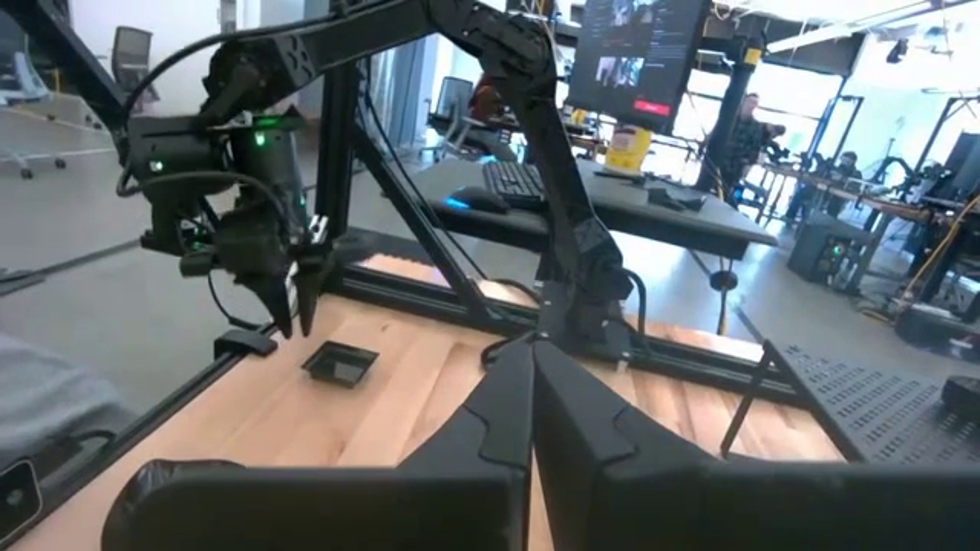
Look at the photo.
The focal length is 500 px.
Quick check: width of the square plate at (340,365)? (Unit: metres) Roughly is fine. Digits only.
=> 0.06
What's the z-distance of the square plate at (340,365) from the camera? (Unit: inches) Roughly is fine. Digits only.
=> 21
